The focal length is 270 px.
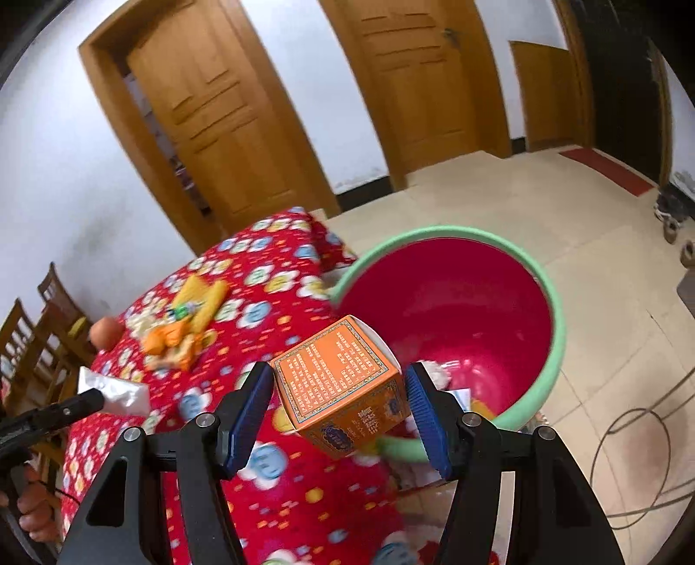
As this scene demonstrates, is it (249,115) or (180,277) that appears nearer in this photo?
(180,277)

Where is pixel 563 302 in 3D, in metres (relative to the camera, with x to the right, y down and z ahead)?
(0.739, 0.015, 0.669)

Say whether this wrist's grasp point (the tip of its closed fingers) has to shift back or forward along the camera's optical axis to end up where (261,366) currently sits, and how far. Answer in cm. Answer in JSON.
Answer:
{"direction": "back", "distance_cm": 2.3}

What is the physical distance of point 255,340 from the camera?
24.3 cm

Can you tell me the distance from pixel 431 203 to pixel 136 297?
2179 millimetres

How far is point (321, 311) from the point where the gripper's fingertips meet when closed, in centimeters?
11.6

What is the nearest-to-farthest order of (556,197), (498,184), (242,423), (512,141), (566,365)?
(242,423)
(566,365)
(556,197)
(498,184)
(512,141)

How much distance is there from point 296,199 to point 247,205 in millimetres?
362

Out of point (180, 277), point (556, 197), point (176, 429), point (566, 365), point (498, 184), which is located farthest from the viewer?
point (498, 184)

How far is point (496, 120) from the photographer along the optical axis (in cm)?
130.3

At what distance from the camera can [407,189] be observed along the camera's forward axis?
60.32 inches

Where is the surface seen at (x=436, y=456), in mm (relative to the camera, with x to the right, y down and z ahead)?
(29, 48, 67)

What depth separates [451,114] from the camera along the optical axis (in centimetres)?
143.8

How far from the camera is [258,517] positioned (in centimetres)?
12.5

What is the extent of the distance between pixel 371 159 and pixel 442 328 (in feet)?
4.327

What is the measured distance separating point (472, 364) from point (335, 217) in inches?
52.84

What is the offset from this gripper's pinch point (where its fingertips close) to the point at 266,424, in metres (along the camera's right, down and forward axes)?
(-0.057, 0.057, 0.047)

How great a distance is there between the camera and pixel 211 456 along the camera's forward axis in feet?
0.200

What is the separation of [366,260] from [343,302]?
56 millimetres

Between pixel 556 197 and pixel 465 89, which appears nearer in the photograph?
pixel 556 197

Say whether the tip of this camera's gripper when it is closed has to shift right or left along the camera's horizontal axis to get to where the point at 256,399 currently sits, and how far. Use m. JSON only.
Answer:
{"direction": "left", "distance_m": 0.032}

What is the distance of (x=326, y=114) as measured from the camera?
117.8cm

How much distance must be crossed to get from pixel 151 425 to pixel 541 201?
63.54 inches

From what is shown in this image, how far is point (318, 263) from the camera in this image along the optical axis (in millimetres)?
315

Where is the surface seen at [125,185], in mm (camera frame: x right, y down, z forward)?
(-1309, -681, 1124)

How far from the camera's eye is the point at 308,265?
302mm

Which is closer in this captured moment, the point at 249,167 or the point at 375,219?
the point at 375,219
